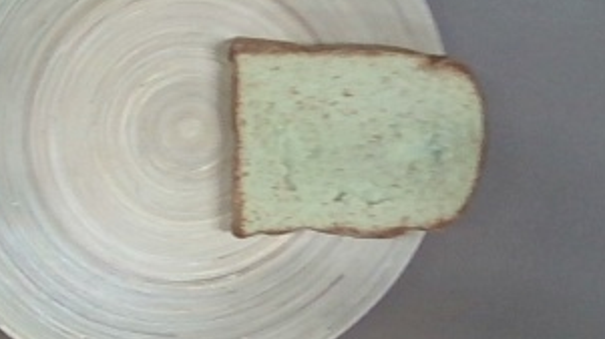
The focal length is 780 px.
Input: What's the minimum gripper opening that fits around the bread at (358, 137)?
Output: I'd say 13.9 centimetres.
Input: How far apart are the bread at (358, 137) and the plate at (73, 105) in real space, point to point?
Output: 16.2 centimetres
